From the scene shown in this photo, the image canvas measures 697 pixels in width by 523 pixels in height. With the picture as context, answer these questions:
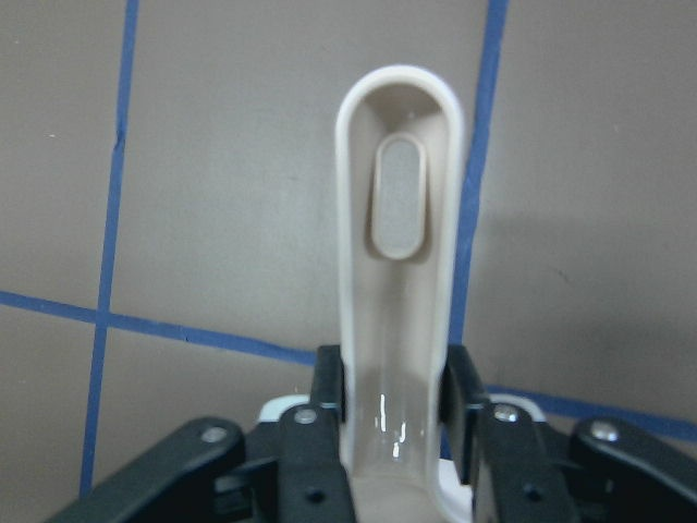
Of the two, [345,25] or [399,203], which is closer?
[399,203]

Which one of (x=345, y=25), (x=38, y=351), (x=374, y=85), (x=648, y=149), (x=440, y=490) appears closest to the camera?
(x=374, y=85)

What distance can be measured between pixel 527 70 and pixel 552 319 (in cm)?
13.3

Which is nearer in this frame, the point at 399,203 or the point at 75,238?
the point at 399,203

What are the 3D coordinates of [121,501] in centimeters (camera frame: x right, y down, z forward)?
(-3.7, 3.9, 8.1)

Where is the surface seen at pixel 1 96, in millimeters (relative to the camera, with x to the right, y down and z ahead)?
(-259, -120, 369)

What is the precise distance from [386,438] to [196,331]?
0.191 m

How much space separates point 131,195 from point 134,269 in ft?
0.163

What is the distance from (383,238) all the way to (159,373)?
17.5cm

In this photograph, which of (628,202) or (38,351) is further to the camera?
(38,351)

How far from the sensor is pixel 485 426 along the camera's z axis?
101 millimetres

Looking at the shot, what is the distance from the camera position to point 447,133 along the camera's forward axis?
0.458 ft

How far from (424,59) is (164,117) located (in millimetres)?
171

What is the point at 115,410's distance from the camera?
338 millimetres

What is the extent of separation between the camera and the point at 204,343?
32.1cm

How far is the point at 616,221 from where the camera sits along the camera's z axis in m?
0.257

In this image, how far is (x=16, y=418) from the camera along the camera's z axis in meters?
0.360

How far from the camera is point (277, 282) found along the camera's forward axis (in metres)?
0.308

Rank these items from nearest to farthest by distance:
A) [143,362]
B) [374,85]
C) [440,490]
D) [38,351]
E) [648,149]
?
[374,85], [440,490], [648,149], [143,362], [38,351]

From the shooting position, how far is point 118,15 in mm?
341

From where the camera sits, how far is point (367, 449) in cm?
16.7

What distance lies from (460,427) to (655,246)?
7.33 inches

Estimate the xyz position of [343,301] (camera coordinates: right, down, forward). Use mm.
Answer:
(-3, 12, 147)
